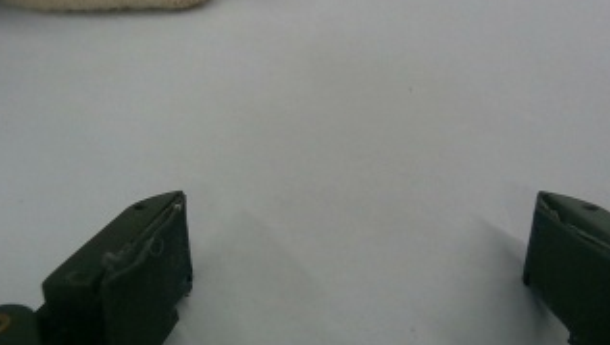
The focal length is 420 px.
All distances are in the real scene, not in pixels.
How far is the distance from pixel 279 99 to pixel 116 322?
8.7cm

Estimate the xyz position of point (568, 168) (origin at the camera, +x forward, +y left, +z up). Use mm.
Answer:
(116, -76, 1)

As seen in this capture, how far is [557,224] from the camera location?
0.249 ft

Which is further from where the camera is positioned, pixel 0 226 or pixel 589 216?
pixel 0 226

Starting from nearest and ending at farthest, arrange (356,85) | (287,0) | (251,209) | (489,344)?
(489,344), (251,209), (356,85), (287,0)

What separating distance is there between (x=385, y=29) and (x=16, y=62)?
12.6 centimetres

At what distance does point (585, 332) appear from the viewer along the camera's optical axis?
6.9 cm

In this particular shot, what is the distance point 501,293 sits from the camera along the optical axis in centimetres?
10.0

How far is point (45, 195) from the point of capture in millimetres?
119

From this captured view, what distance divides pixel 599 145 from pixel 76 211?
0.151 metres

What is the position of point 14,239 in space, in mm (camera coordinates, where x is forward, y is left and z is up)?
(113, 77, -18)

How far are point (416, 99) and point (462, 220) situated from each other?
0.042m

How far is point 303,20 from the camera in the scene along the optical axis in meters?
0.151

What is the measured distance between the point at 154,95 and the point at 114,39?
31 mm

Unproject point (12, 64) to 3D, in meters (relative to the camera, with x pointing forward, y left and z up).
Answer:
(0.145, 0.098, 0.036)

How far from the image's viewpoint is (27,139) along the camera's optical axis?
0.129 m

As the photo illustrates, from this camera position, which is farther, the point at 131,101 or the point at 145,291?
the point at 131,101

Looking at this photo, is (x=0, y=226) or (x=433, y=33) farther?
(x=433, y=33)

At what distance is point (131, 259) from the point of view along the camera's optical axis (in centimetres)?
6.6

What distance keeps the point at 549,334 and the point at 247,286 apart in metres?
0.074

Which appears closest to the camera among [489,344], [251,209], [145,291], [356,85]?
[145,291]

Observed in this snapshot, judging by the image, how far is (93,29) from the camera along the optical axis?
0.153 metres

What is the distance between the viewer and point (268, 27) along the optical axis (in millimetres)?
150
